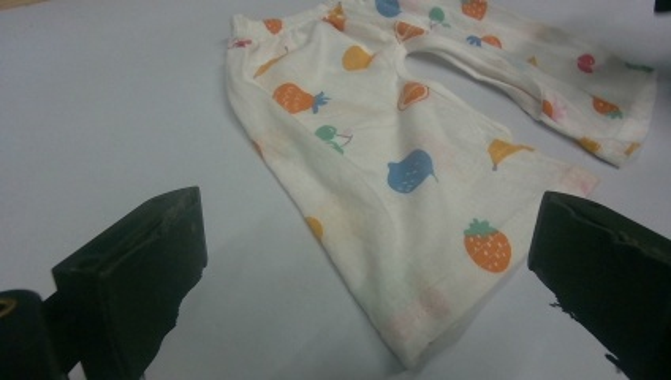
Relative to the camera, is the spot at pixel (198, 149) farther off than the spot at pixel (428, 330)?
yes
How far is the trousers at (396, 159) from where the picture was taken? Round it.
Measured from the camera, the trousers at (396, 159) is 8 in away.
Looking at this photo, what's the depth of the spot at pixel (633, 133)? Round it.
Looking through the camera, the spot at pixel (633, 133) is about 10 in away.
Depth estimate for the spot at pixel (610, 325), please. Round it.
The camera sees the spot at pixel (610, 325) at a depth of 3 in.
